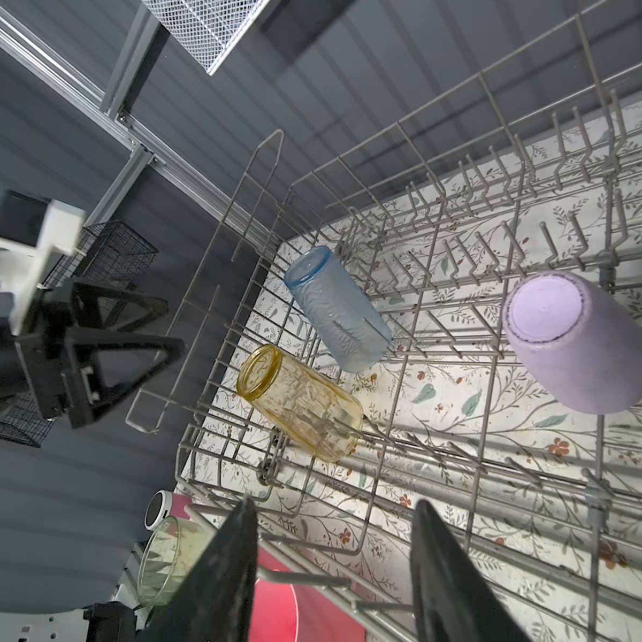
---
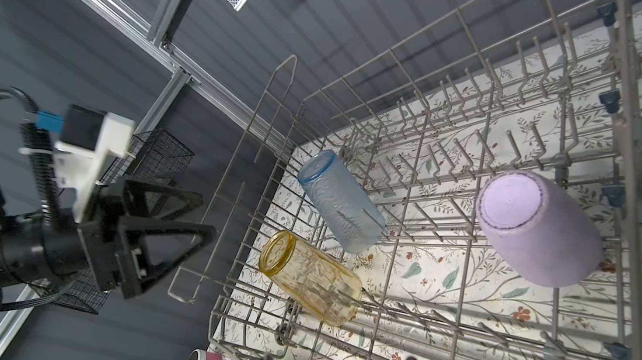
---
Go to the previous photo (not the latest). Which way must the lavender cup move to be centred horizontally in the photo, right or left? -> left
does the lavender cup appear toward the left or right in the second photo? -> right
